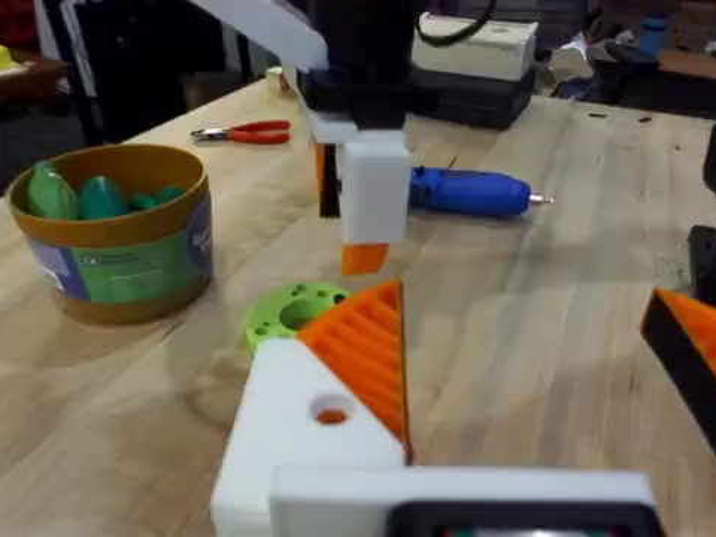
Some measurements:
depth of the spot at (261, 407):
14 centimetres.
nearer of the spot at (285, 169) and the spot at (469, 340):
The spot at (469, 340).
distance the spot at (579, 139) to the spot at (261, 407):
74 centimetres.
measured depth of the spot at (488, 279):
48 centimetres.
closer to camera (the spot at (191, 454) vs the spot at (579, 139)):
The spot at (191, 454).
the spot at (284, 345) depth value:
16 centimetres.
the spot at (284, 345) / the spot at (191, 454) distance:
22 centimetres.
